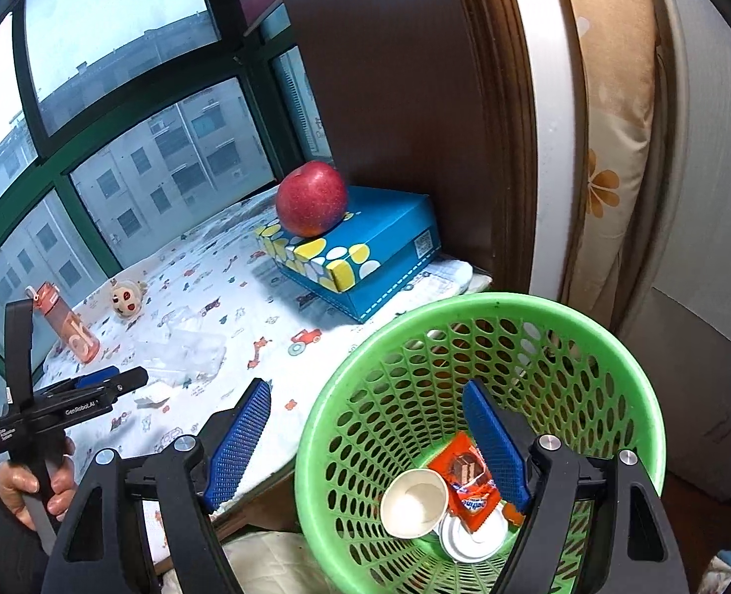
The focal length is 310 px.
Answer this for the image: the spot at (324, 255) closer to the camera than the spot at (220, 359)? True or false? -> true
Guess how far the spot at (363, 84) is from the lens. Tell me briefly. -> Roughly 31.3 cm.
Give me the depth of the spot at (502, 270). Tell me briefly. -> It's about 35.1 cm away.
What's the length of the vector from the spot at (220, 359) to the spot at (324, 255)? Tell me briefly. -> Roughly 21.1 cm in a straight line.
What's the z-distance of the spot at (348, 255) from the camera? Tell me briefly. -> Close to 30.0 cm.
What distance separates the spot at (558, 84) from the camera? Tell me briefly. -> It's about 31.0 cm away.
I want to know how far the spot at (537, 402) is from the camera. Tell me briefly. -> 28.3 cm or so.
